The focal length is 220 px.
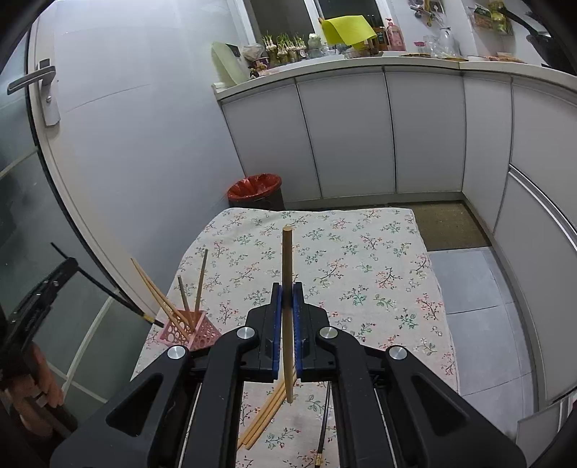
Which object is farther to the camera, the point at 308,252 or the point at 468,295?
the point at 468,295

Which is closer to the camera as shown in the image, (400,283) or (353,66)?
(400,283)

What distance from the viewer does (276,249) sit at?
0.556 metres

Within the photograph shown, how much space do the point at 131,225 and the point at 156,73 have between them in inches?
22.50

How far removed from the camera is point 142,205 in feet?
1.894

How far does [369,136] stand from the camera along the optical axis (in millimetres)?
900

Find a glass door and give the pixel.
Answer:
(32,202)

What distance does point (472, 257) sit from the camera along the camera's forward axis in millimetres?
687

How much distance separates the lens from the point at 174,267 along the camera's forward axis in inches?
27.47

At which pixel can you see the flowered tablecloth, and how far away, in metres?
(361, 252), 0.475 metres

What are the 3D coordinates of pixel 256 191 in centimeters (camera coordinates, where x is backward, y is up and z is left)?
(-107.3, 21.5, 15.9)

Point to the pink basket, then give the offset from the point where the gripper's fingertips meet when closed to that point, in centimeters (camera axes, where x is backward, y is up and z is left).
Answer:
(197,331), offset (-16.5, -11.0, 14.0)

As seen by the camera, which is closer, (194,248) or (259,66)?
(194,248)

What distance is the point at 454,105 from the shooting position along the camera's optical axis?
66.7 centimetres

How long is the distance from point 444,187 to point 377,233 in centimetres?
78.4

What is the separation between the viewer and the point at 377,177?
3.338ft

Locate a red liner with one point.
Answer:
(256, 189)

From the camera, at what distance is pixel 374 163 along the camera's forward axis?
976mm

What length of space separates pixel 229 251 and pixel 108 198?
1.279ft

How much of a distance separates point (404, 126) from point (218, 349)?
1.074m

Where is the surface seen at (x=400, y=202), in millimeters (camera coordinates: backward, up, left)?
(-1065, 172, -596)

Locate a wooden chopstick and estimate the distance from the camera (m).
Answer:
(287,248), 0.115 m

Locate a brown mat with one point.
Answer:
(447, 223)
